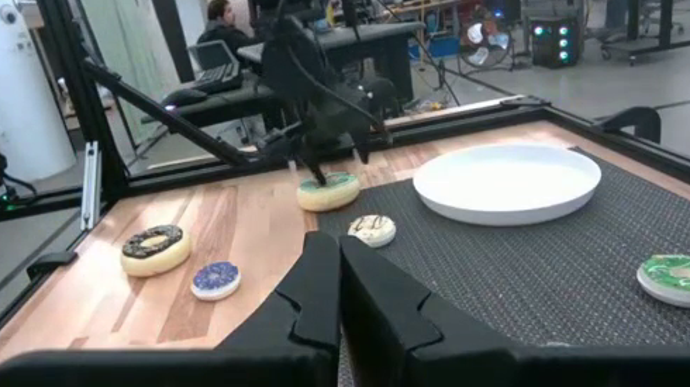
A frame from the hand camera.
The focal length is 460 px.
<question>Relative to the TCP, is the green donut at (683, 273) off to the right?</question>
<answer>yes</answer>
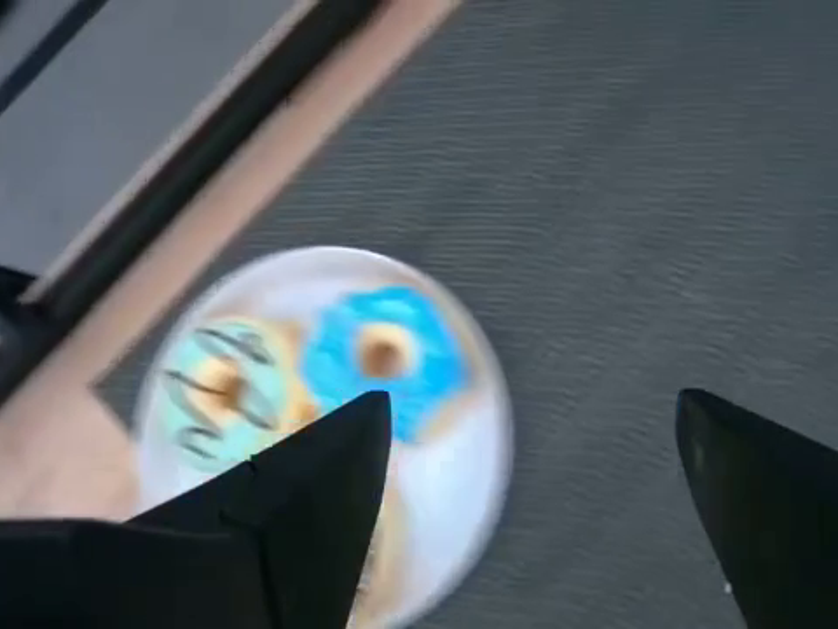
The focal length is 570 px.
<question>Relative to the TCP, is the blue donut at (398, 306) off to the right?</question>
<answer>no</answer>
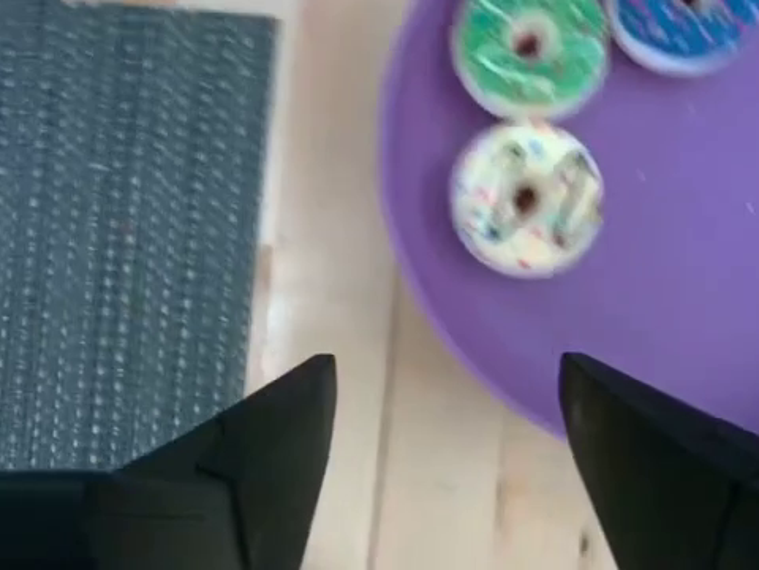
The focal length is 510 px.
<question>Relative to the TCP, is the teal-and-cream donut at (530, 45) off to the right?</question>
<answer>yes</answer>
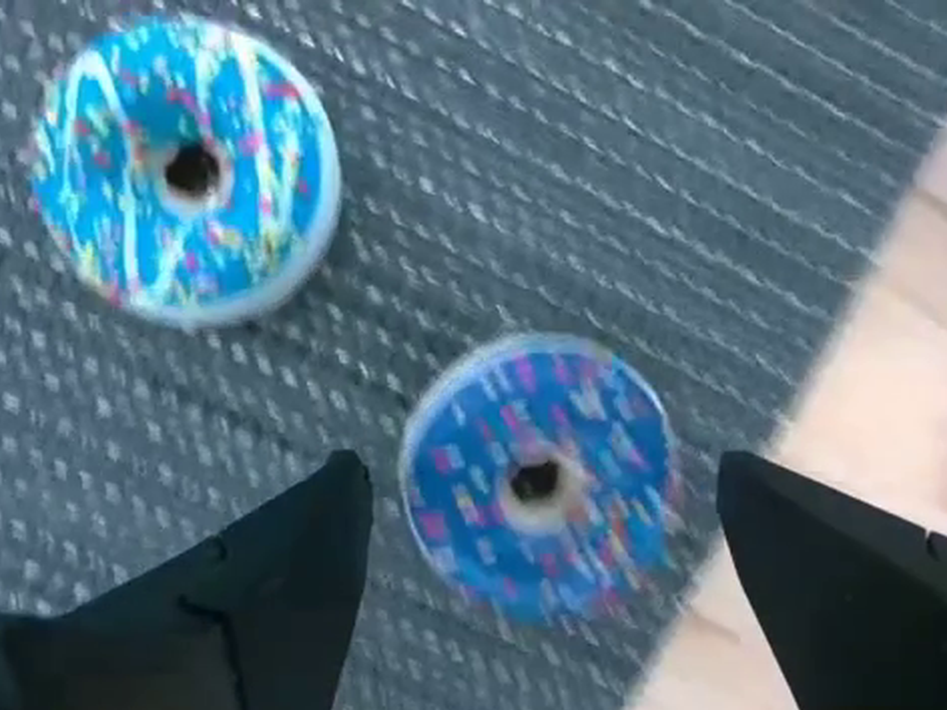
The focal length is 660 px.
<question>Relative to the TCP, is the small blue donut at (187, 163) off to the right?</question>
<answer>no</answer>
